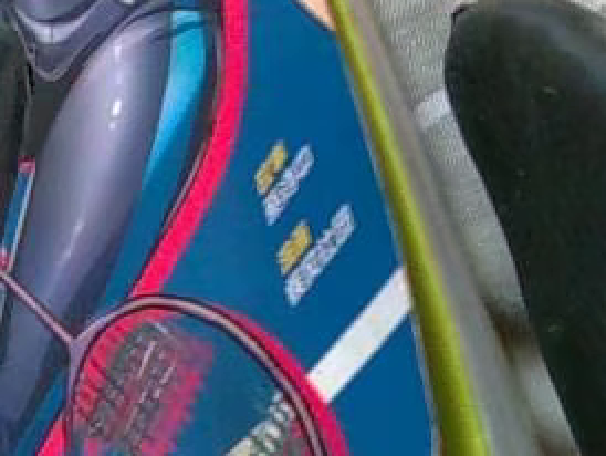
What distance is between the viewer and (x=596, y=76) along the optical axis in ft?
0.255

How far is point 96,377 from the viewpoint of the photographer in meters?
0.129

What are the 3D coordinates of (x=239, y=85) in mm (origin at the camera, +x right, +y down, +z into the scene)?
(-8, -19, 114)

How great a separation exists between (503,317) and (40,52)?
0.266ft

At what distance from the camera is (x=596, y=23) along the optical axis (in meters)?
0.087

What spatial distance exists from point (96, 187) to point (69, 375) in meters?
0.028

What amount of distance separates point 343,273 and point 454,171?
19 millimetres

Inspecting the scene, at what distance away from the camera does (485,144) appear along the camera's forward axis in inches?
4.02

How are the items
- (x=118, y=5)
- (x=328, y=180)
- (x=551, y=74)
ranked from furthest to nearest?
(x=118, y=5) > (x=328, y=180) > (x=551, y=74)

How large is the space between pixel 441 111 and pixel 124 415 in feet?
0.197

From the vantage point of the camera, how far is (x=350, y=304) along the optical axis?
0.337ft

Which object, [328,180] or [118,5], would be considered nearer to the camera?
[328,180]

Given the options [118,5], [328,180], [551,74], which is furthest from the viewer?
[118,5]

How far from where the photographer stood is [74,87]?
13.3cm

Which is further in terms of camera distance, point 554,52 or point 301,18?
point 301,18

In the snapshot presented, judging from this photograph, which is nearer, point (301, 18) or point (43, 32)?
point (301, 18)

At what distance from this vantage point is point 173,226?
0.396ft

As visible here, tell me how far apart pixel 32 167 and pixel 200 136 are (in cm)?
3.5

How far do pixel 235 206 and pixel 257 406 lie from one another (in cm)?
2.5

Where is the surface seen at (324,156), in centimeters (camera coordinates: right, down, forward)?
(0.2, -0.9, 10.5)

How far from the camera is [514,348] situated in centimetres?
10.9

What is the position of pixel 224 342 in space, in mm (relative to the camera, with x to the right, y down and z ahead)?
(-10, 14, 115)

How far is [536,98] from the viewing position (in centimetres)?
8.7
